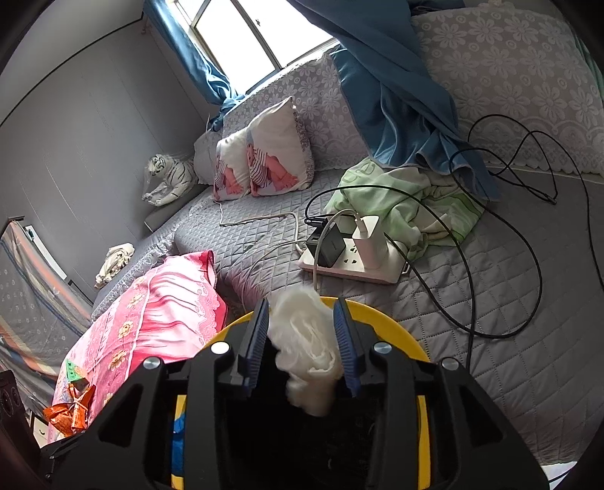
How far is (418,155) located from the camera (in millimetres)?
391

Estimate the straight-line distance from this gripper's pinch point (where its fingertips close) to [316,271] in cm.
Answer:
29.1

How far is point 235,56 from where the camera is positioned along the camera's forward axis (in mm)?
1407

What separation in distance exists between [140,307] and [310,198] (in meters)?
0.595

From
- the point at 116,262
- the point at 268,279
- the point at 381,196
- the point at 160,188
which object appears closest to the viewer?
the point at 381,196

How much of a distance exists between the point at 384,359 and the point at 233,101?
181.6 centimetres

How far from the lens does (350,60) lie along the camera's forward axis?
513mm

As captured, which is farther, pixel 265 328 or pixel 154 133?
pixel 154 133

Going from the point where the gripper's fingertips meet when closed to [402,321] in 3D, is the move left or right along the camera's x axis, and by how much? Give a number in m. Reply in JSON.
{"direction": "right", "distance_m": 0.131}

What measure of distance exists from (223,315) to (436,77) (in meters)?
0.805

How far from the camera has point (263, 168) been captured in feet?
3.033

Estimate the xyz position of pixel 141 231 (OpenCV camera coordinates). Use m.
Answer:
(-1.676, -0.146, 2.009)

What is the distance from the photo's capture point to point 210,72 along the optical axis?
138.8cm

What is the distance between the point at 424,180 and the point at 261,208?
2.106 feet

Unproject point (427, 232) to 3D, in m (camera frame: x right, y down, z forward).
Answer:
(0.212, -0.022, 0.350)

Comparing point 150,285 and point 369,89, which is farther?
point 369,89

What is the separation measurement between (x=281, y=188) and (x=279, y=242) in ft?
1.269

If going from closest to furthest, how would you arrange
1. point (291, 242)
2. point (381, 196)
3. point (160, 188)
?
point (381, 196)
point (291, 242)
point (160, 188)

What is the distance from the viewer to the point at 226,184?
1.190 meters

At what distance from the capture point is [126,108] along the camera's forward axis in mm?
1613

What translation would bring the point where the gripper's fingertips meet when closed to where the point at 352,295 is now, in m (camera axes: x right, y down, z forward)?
(0.077, 0.042, 0.221)

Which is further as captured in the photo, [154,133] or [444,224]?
[154,133]

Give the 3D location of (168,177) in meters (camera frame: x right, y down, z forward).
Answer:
(-1.290, -0.658, 1.919)

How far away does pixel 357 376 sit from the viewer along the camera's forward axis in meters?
0.068

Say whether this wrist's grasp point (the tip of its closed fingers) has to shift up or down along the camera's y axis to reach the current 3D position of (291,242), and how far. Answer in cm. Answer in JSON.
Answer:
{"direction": "up", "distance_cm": 4.2}

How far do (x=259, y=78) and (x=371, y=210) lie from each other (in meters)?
1.702

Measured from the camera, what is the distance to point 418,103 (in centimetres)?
41.6
